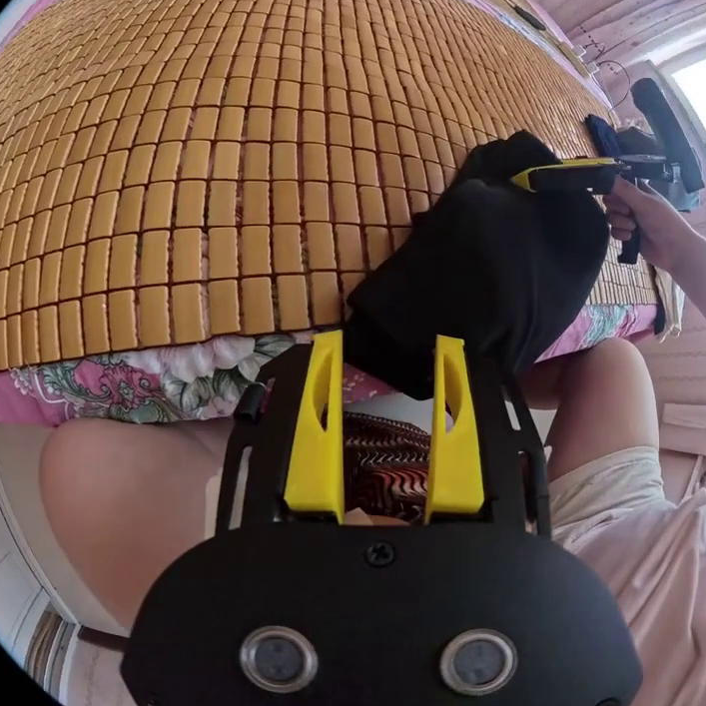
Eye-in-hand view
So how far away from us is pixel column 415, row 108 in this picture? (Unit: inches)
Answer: Its depth is about 10 inches.
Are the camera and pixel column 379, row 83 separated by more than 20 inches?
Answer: No.
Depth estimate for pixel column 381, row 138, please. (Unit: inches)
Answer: The camera is 9 inches from pixel column 381, row 138.
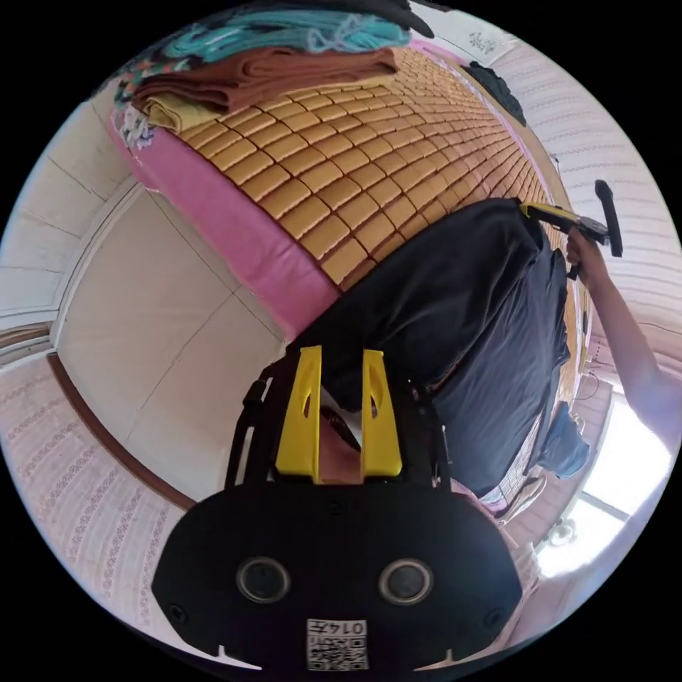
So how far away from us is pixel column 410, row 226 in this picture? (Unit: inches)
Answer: Its depth is about 8 inches.
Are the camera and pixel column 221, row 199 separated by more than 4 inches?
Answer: Yes.
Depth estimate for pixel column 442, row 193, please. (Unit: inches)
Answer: The camera is 8 inches from pixel column 442, row 193.
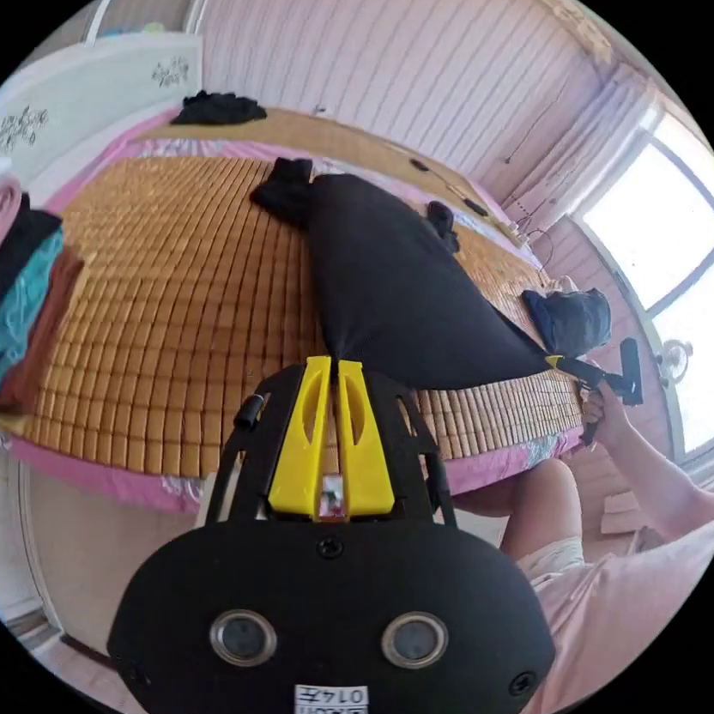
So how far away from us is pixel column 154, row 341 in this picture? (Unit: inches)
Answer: Its depth is about 11 inches.
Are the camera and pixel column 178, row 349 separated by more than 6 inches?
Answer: Yes.
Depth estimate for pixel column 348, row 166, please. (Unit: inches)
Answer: The camera is 32 inches from pixel column 348, row 166.
